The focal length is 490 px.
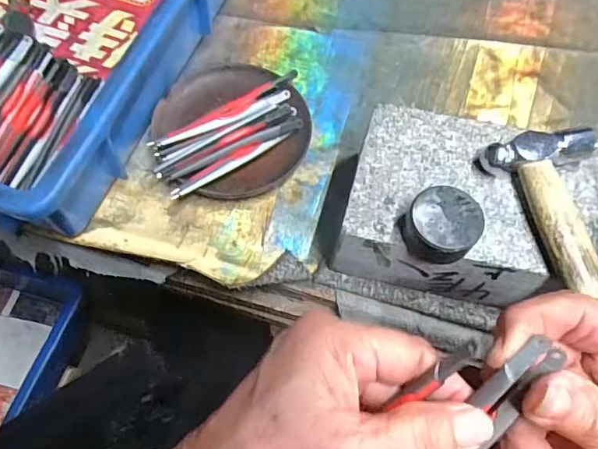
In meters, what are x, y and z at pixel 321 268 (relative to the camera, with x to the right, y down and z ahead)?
(0.015, 0.029, 0.325)

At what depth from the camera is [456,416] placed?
0.578 ft

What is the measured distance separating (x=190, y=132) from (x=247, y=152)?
4.5 centimetres

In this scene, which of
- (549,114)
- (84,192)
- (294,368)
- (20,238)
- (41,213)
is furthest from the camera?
(549,114)

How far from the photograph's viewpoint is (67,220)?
31.3 cm

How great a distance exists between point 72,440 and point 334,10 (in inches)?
15.15

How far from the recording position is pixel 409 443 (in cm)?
16.4

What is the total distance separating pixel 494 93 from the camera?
1.302ft

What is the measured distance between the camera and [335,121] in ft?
1.248

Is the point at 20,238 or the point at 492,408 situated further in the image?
the point at 20,238

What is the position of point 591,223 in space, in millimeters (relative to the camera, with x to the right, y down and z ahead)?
(163, 0, 283)

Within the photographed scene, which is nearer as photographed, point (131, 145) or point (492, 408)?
point (492, 408)

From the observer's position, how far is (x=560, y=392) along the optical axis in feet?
0.550

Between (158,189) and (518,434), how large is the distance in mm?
270

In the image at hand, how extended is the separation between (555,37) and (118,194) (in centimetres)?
37.7

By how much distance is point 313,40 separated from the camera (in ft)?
1.356

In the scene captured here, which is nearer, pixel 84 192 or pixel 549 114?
pixel 84 192

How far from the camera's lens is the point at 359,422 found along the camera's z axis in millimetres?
168

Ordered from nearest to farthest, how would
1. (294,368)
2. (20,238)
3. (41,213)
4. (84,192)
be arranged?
(294,368) < (41,213) < (84,192) < (20,238)

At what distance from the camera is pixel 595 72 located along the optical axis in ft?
1.335

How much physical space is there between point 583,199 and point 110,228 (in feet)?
0.971

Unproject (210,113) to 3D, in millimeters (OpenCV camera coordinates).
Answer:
(-66, -83, 366)

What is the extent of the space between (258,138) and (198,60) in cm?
10.6
